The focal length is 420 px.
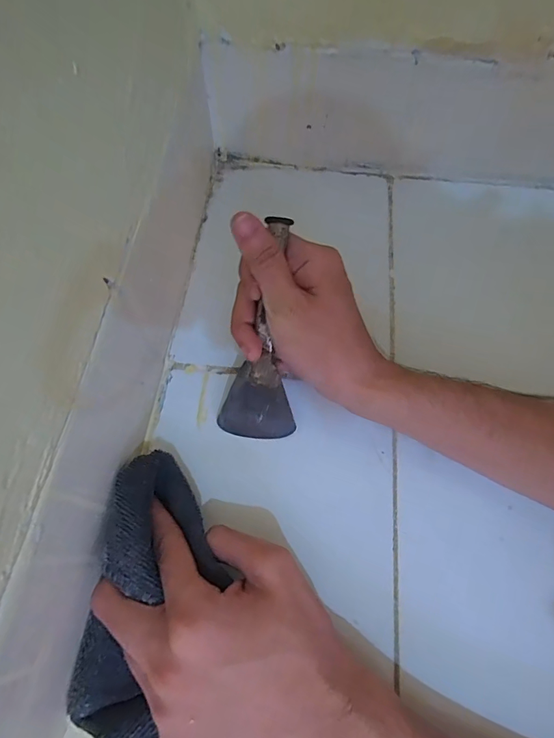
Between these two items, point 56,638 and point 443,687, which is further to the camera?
point 443,687

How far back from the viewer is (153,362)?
28.9cm

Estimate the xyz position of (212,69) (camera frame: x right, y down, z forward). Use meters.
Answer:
(-0.050, -0.232, 0.325)

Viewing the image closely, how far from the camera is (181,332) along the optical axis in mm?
323

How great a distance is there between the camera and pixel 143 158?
0.365m

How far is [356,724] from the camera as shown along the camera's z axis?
0.187 metres

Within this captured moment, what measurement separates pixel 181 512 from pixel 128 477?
0.037 metres

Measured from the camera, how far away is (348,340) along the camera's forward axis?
0.813 ft

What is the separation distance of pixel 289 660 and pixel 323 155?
379 millimetres

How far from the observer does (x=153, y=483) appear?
24.7 centimetres

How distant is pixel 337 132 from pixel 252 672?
0.384 meters

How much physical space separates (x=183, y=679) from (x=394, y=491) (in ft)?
0.522

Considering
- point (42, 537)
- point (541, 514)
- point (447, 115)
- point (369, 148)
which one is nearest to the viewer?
point (42, 537)

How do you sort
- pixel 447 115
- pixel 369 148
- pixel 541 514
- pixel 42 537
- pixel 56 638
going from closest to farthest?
pixel 42 537
pixel 56 638
pixel 541 514
pixel 447 115
pixel 369 148

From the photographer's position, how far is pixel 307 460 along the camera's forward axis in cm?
28.5

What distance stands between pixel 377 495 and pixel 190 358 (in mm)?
164

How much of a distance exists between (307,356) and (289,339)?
14 mm

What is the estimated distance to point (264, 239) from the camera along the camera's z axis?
0.240 metres

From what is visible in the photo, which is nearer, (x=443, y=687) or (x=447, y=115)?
(x=443, y=687)

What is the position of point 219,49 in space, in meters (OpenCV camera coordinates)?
(-0.043, -0.237, 0.310)

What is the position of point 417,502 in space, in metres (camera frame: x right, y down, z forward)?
(0.093, 0.088, 0.276)

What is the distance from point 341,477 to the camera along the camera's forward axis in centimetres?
28.1

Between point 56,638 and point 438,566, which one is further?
point 438,566
